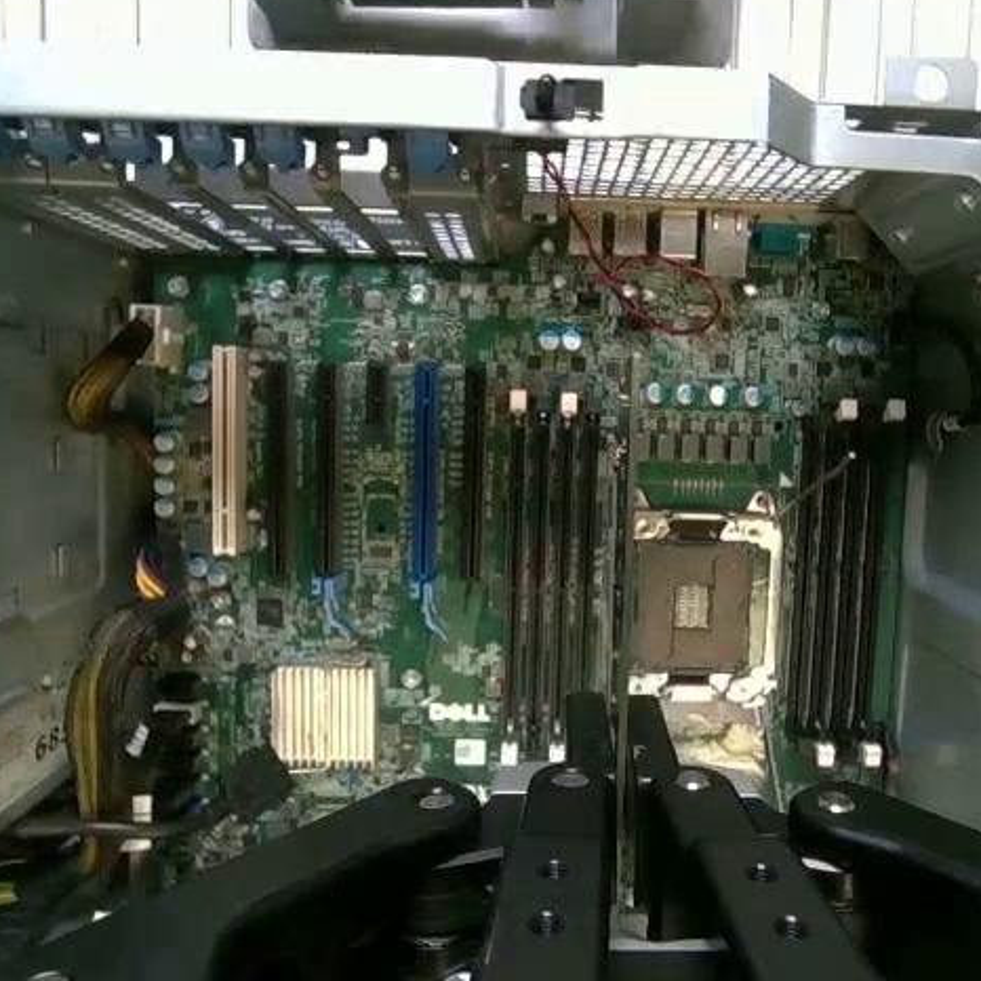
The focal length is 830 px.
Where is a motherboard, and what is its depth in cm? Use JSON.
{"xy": [411, 455], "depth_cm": 35.4}
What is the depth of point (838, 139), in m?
0.215
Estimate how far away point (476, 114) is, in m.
0.196
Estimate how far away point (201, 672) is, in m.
0.359
